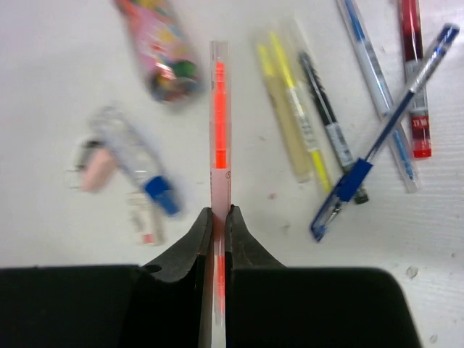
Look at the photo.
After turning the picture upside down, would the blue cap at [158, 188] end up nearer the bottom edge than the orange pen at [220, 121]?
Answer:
no
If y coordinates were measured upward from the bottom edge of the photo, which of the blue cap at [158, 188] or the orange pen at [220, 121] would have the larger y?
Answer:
the orange pen
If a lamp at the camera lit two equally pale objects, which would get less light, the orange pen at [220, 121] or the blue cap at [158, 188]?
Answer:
the blue cap
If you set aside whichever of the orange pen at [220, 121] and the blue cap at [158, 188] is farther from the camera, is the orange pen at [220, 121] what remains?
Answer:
yes
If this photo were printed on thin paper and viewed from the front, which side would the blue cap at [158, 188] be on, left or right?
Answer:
left
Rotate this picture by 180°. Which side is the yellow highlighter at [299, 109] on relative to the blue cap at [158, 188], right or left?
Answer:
left
